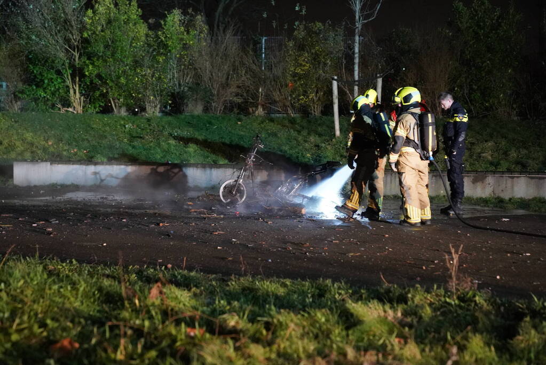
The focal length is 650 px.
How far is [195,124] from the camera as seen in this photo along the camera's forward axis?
20.4 m

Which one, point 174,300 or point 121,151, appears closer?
point 174,300

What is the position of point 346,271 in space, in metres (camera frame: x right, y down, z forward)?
(0.72, 0.86, 6.35)

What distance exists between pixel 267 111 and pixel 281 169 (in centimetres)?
906

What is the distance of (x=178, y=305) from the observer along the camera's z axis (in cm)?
439

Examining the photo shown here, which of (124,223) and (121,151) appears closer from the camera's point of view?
(124,223)

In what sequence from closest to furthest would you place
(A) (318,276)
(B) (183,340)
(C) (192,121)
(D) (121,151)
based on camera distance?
(B) (183,340) → (A) (318,276) → (D) (121,151) → (C) (192,121)

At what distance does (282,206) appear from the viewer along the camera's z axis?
38.5 ft

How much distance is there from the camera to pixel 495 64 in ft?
68.7

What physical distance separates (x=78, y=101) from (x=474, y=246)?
17916 millimetres

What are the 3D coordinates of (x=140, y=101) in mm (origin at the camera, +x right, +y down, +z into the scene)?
(-4638, -2843, 22812)

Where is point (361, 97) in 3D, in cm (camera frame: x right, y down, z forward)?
(140, -135, 1034)

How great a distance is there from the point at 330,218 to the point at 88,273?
5.39 m

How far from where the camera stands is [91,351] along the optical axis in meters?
3.56

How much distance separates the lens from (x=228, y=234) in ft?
28.1

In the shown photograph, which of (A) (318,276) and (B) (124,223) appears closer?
(A) (318,276)

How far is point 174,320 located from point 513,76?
19710 mm

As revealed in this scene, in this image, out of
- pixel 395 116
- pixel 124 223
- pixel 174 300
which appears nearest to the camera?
pixel 174 300

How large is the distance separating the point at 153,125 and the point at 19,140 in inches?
156

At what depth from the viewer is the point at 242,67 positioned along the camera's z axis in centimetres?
2411

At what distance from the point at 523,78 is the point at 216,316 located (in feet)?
65.3

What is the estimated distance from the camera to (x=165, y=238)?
8148 mm

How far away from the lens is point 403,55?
23.4m
